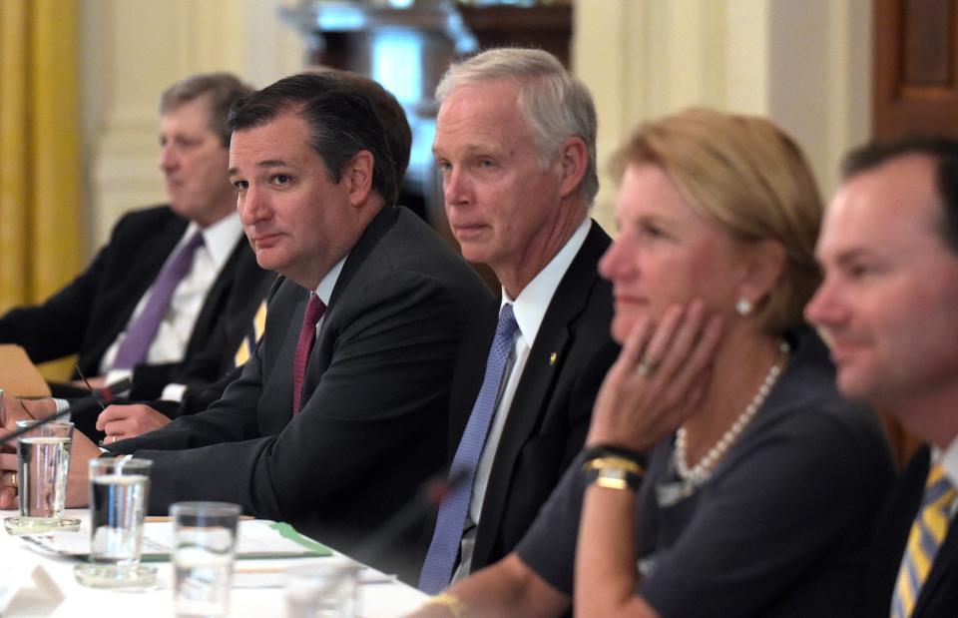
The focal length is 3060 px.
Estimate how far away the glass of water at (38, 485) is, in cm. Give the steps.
Opposite edges: (43, 424), (43, 532)
Actual span ≈ 11.1 cm
Span in pixels = 532 - 424 = 108 px
Depth = focal length · actual span / span in pixels = 3060 · 11.1 / 108 = 314.5 cm
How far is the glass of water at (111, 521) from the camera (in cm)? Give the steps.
Opposite edges: (116, 456), (115, 587)
Actual span ≈ 12.4 cm
Span in pixels = √((116 - 115)² + (587 - 456)²) = 131 px
Depth = focal length · actual span / span in pixels = 3060 · 12.4 / 131 = 289.6 cm
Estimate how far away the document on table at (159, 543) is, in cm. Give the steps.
Opposite edges: (21, 541), (315, 541)
Actual span ≈ 29.2 cm
Span in pixels = 315 - 21 = 294 px
Depth = focal length · actual span / span in pixels = 3060 · 29.2 / 294 = 303.9 cm
